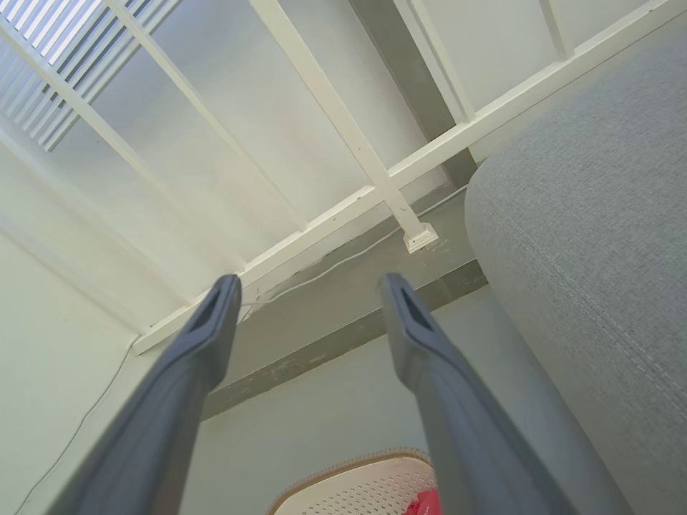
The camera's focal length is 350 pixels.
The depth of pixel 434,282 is 71.3 centimetres.
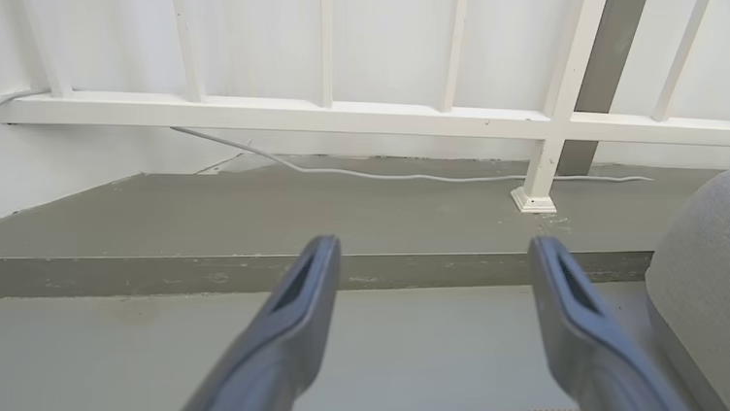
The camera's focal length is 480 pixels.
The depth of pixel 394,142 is 101.3 centimetres.
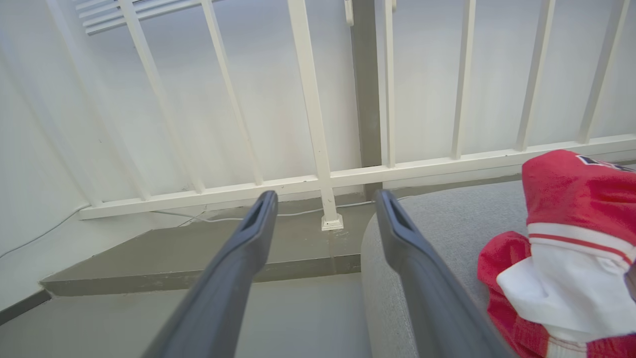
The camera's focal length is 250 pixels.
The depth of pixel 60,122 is 69.0 centimetres.
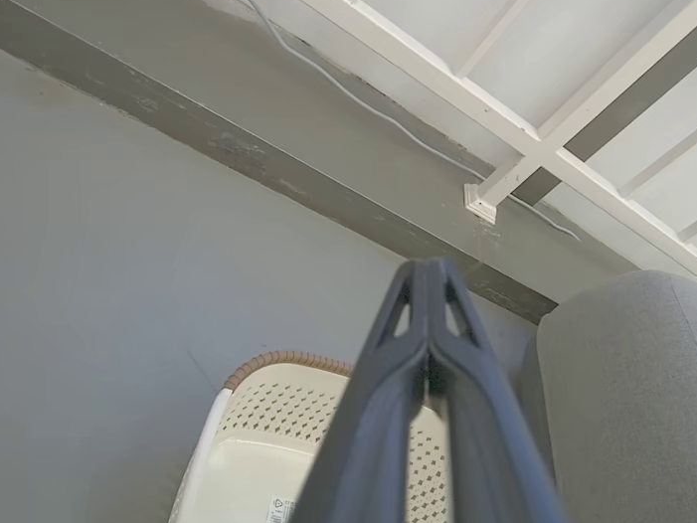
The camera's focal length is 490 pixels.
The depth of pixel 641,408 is 50.4 centimetres.
